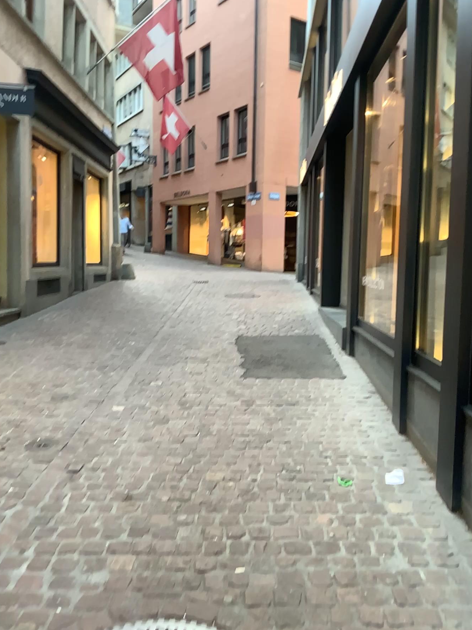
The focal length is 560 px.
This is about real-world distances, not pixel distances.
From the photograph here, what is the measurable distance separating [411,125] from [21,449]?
3.09 m

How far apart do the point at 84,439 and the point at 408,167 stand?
263cm

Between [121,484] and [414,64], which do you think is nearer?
[121,484]

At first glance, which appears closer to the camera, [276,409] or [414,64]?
[414,64]

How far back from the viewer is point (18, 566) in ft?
7.45

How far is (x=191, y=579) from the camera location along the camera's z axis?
2.18 m

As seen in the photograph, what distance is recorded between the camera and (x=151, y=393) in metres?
4.63

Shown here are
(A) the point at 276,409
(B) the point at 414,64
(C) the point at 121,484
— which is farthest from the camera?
(A) the point at 276,409

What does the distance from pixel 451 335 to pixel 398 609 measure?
1.15m

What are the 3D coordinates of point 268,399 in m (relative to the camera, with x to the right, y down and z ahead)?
(0.25, 0.66, 4.45)

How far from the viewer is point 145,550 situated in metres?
2.38

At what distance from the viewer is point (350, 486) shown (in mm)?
2942

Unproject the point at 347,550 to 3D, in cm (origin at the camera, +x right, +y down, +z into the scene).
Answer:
(46, 97, 236)

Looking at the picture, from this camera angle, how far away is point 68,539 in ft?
8.06

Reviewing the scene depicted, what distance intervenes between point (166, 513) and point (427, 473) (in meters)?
1.43

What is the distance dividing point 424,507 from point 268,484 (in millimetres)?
778

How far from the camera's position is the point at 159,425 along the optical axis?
3.88m

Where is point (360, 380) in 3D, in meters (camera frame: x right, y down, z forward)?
(1.09, 0.57, 4.95)

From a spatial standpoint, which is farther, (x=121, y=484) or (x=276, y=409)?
(x=276, y=409)

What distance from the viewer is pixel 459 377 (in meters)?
2.50

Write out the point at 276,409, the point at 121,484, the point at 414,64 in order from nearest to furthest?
the point at 121,484 < the point at 414,64 < the point at 276,409

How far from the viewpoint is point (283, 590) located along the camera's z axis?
6.90ft

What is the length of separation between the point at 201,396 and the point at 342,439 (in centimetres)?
135
